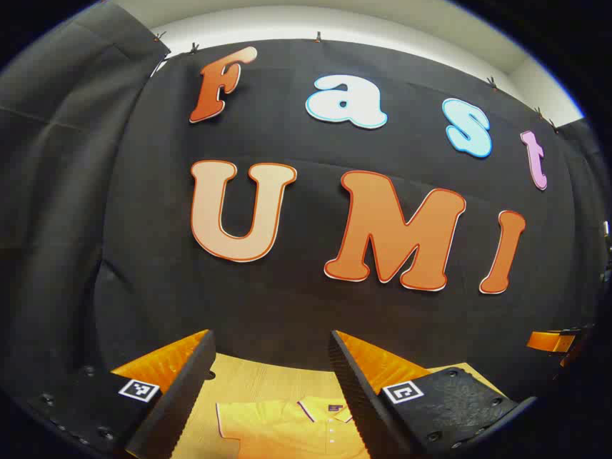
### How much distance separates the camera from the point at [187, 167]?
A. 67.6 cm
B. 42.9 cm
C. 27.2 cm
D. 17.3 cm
A

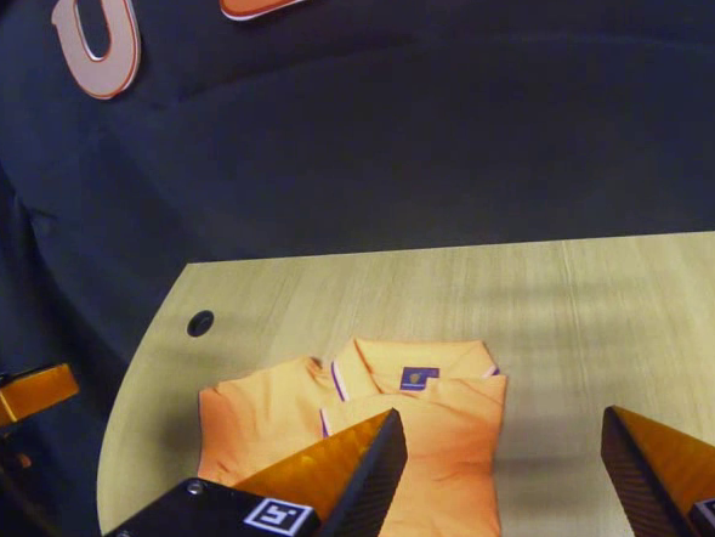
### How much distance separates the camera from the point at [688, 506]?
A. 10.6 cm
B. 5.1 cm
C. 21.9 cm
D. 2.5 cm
B

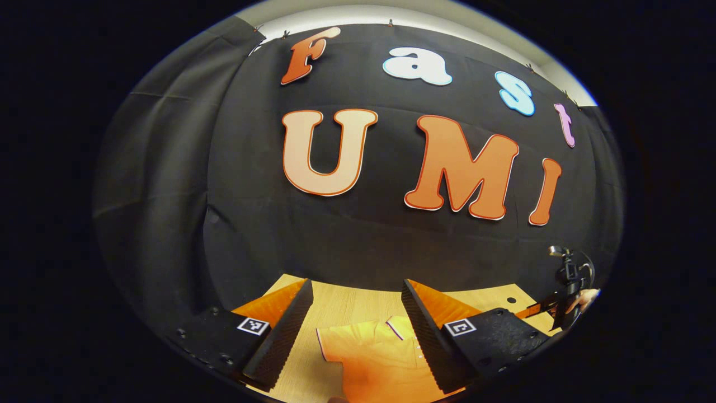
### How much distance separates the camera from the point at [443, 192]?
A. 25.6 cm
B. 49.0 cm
B

